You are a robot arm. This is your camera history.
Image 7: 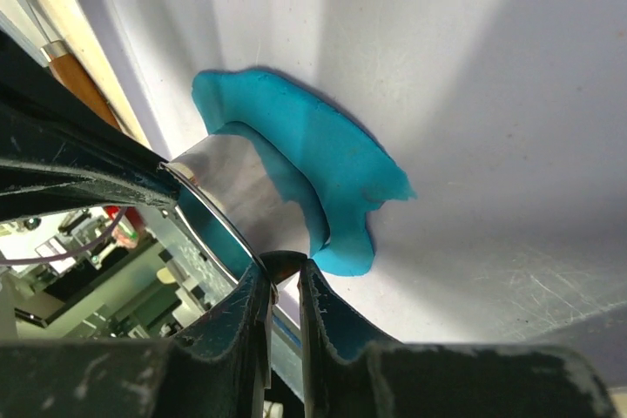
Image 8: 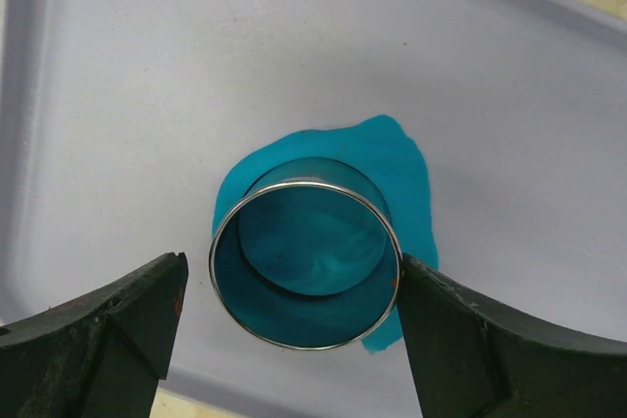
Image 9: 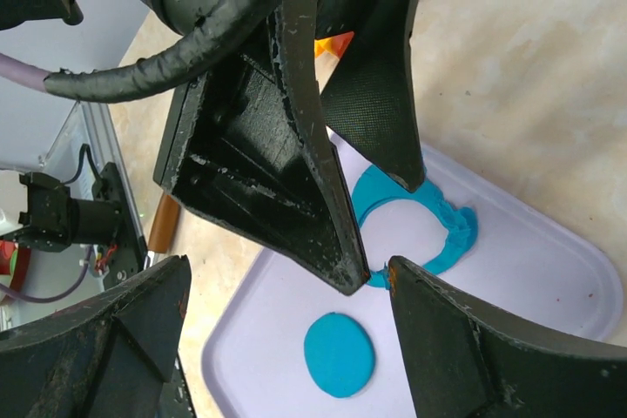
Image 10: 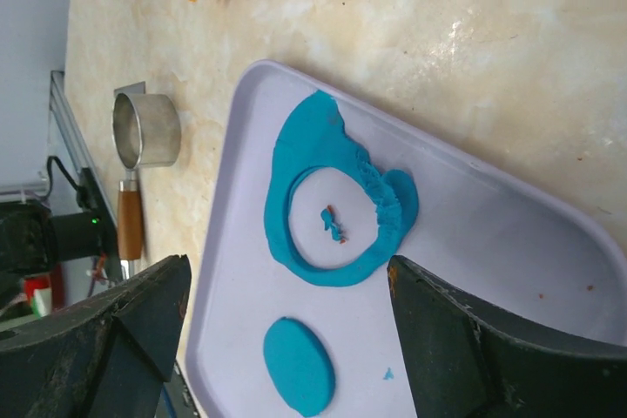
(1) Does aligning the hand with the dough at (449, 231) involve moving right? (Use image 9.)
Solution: Yes
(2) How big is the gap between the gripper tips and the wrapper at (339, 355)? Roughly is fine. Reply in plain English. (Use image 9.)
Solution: Around 18 cm, I'd say.
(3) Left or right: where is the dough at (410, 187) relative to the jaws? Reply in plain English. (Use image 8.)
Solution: Right, judging by the image.
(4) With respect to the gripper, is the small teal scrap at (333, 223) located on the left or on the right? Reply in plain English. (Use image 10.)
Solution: Confirmed: right.
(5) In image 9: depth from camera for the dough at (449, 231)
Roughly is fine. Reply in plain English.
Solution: It's about 25 cm away.
